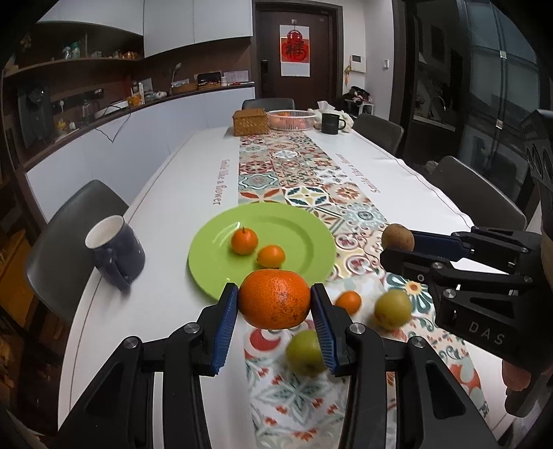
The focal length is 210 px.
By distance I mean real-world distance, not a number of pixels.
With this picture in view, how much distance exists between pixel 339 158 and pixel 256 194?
1.153 feet

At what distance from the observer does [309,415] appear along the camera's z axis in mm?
153

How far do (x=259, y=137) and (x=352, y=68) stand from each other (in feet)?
6.230

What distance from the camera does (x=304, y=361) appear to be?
168 mm

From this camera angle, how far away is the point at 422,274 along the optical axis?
0.104 metres

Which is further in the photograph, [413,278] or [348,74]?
[348,74]

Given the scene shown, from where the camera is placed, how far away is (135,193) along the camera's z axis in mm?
1190

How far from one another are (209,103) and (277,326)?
2.053 meters

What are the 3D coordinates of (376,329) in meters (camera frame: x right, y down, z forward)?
(0.127, 0.116, 0.221)

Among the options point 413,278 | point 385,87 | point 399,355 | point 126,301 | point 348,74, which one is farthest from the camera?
point 348,74

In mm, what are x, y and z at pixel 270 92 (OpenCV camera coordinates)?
(-45, -1604, 2005)

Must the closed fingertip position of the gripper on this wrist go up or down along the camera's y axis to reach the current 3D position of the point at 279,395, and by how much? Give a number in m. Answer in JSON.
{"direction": "down", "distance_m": 0.129}

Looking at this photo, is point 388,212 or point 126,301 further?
point 388,212

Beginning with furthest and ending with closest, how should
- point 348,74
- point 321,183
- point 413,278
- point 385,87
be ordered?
point 348,74
point 385,87
point 321,183
point 413,278

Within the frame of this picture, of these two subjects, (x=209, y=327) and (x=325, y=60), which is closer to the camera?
(x=209, y=327)

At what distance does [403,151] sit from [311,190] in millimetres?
1897

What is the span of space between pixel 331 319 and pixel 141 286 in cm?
30.4

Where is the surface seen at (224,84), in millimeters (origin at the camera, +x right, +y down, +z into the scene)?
(-483, -1475, 1662)

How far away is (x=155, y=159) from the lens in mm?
1470

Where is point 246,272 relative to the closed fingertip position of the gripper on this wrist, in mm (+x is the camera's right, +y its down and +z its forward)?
(-38, 18, 163)

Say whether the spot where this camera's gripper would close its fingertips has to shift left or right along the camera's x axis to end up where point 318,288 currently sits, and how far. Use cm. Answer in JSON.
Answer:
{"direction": "right", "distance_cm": 2.4}

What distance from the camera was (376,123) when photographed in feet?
2.736

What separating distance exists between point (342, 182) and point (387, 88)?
1.843 m

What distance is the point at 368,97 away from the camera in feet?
5.760

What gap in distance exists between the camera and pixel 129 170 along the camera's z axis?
3.592 feet

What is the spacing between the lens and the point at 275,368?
7.72 inches

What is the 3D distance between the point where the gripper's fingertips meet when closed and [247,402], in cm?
14.3
